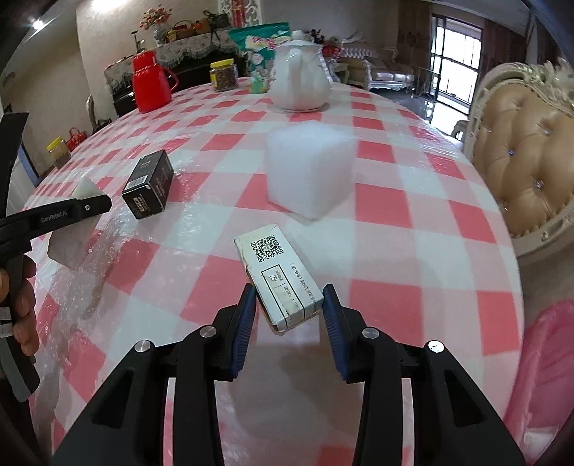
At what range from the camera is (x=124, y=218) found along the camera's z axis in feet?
0.70

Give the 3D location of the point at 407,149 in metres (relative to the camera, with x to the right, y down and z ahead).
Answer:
(0.174, -0.129, 0.276)

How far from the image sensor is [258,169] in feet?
0.82

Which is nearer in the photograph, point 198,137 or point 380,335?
point 380,335

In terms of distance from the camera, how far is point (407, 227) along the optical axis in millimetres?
180

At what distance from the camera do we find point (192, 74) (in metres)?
1.73

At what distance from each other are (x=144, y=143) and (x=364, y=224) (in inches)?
18.28

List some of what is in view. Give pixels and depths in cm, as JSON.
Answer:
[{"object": "QR code", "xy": [267, 248], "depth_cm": 13.9}, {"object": "white foam block", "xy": [309, 172], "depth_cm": 14.7}]

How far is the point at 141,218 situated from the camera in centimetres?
21.0

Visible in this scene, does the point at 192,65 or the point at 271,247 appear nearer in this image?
the point at 271,247

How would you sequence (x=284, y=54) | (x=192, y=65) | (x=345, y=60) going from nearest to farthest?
(x=284, y=54), (x=192, y=65), (x=345, y=60)

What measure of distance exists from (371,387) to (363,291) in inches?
3.88

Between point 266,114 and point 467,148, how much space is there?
0.63 m

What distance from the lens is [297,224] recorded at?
189 mm

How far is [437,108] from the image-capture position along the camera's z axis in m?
3.22

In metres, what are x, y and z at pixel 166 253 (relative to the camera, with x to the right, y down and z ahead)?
(-0.110, 0.016, 0.176)

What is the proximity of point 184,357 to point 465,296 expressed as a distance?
19.0cm

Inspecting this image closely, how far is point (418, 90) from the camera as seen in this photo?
3.55m
